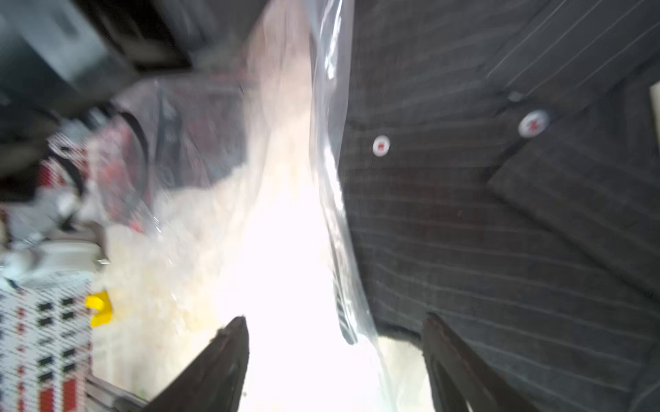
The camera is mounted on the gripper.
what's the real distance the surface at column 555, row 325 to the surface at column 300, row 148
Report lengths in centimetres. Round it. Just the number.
21
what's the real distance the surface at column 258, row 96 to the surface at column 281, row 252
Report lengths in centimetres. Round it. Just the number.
16
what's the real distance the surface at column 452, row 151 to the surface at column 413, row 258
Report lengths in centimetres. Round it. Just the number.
7
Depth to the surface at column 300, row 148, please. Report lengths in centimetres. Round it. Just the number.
22
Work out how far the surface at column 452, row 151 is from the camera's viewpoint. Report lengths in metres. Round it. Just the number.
0.14
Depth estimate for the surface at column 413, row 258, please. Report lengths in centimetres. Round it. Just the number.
15
